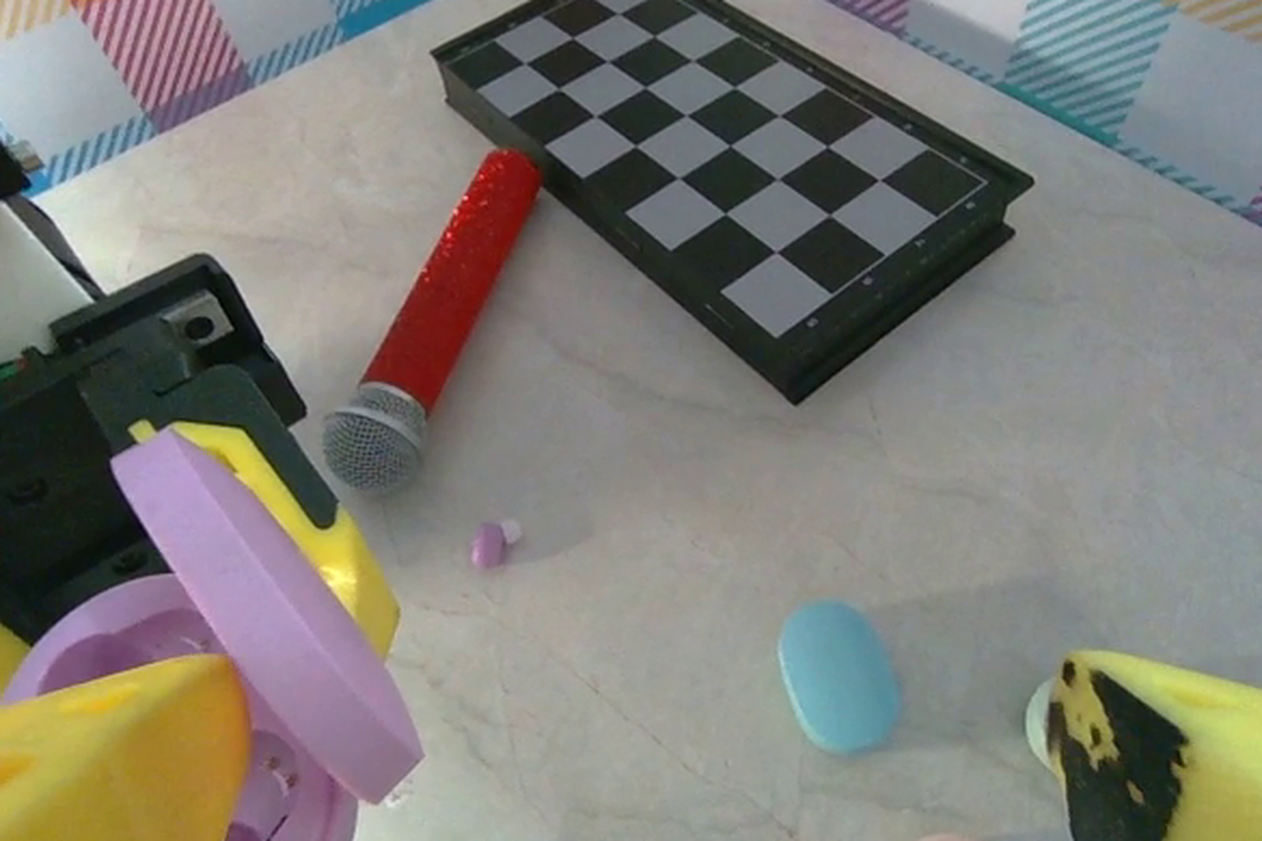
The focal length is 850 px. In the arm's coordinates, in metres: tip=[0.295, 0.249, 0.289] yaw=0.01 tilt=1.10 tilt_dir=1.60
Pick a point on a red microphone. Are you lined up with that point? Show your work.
Red microphone: at (449, 315)
Spot straight below the gripper: below the image
Offset right in the image ~ -0.113 m
Offset up in the image ~ 0.274 m
Image right, in the arm's axes = (cos(yaw), sin(yaw)) = (cos(0.01), sin(0.01)) = (1.000, 0.010)
Image up, in the arm's axes = (-sin(yaw), cos(yaw)) = (-0.010, 1.000)
Move = offset right * image right + offset up * image up = -0.113 * (1.000, 0.010) + 0.274 * (-0.010, 1.000) = (-0.116, 0.273) m
New position = tip + move = (0.295, 0.249) + (-0.116, 0.273) = (0.179, 0.522) m
Distance to move = sqrt((-0.116)**2 + 0.273**2) = 0.297 m
Lined up (within 0.02 m)? 0.297 >= 0.02, so no
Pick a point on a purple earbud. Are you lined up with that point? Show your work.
Purple earbud: at (488, 544)
Spot straight below the gripper: below the image
Offset right in the image ~ -0.084 m
Offset up in the image ~ 0.150 m
Image right, in the arm's axes = (cos(yaw), sin(yaw)) = (cos(0.01), sin(0.01)) = (1.000, 0.010)
Image up, in the arm's axes = (-sin(yaw), cos(yaw)) = (-0.010, 1.000)
Move = offset right * image right + offset up * image up = -0.084 * (1.000, 0.010) + 0.150 * (-0.010, 1.000) = (-0.086, 0.149) m
New position = tip + move = (0.295, 0.249) + (-0.086, 0.149) = (0.209, 0.398) m
Distance to move = sqrt((-0.086)**2 + 0.149**2) = 0.172 m
Lined up (within 0.02 m)? 0.172 >= 0.02, so no
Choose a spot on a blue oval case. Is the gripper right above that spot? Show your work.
Blue oval case: at (838, 676)
Spot straight below the gripper: below the image
Offset right in the image ~ 0.066 m
Offset up in the image ~ 0.080 m
Image right, in the arm's axes = (cos(yaw), sin(yaw)) = (cos(0.01), sin(0.01)) = (1.000, 0.010)
Image up, in the arm's axes = (-sin(yaw), cos(yaw)) = (-0.010, 1.000)
Move = offset right * image right + offset up * image up = 0.066 * (1.000, 0.010) + 0.080 * (-0.010, 1.000) = (0.065, 0.081) m
New position = tip + move = (0.295, 0.249) + (0.065, 0.081) = (0.360, 0.330) m
Distance to move = sqrt(0.065**2 + 0.081**2) = 0.104 m
Lined up (within 0.02 m)? 0.104 >= 0.02, so no
